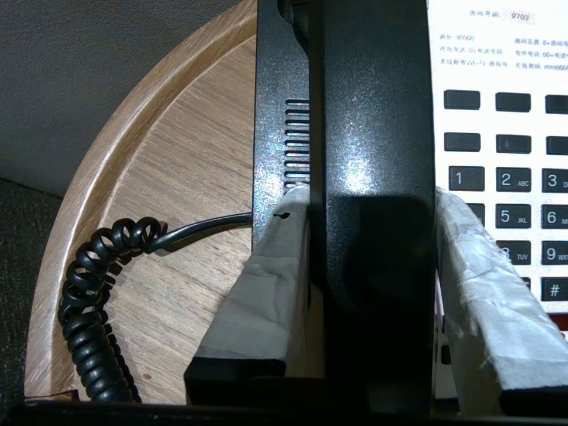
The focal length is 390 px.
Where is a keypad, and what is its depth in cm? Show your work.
Pixel: (514, 176)
Edge pixels: (496, 179), (530, 179)
Apparent size = 530 − 496 = 34 px
Real size ≈ 1.4 cm
Distance = focal length × real size / apparent size = 390 × 1.4 / 34 = 16.1 cm
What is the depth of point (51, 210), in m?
0.52
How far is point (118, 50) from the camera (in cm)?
34.2
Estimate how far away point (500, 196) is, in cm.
15.7
